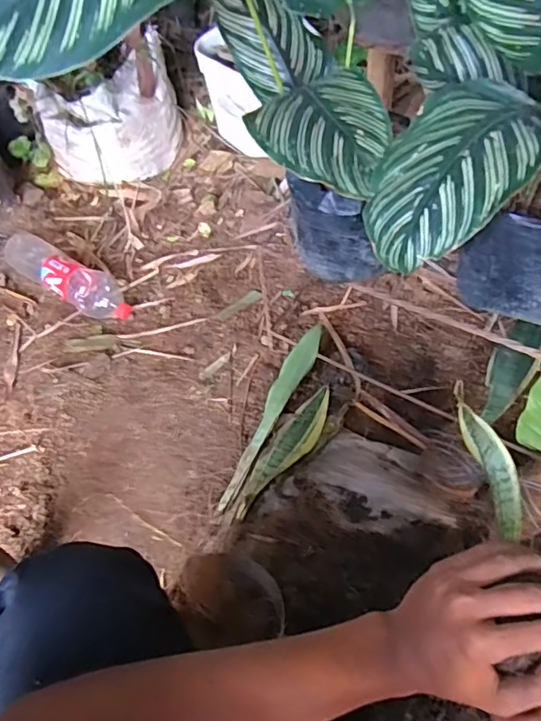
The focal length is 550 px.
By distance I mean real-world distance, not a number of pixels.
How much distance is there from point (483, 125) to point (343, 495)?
56.5 cm

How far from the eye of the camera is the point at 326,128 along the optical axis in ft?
1.624

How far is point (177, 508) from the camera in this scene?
33.80 inches

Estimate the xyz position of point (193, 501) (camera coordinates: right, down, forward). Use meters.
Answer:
(-0.122, 0.224, 0.866)

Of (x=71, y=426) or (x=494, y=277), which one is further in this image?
(x=71, y=426)

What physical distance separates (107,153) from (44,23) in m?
0.899

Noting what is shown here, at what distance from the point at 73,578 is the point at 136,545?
0.493m

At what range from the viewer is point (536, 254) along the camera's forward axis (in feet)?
1.920

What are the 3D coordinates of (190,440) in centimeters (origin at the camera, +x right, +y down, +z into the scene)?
(-13.9, 13.7, 94.3)

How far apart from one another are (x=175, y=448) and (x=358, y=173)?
59.5 cm

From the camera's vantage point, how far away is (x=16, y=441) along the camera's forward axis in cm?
96.1

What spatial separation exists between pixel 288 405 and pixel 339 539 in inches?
9.68

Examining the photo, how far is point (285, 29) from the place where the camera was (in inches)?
21.17

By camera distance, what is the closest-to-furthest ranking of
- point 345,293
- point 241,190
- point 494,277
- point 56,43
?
point 56,43, point 494,277, point 345,293, point 241,190

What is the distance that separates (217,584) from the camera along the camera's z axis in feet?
2.164

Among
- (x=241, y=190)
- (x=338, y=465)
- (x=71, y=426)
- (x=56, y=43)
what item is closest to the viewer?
(x=56, y=43)

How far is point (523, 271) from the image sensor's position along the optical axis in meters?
0.609

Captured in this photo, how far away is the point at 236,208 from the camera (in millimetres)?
1240

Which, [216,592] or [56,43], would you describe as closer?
[56,43]

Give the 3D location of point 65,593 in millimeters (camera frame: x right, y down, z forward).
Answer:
(-137, 155, 364)

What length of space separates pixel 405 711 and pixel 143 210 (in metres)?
1.092

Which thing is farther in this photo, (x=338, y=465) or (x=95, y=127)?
(x=95, y=127)

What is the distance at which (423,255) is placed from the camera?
0.447 meters
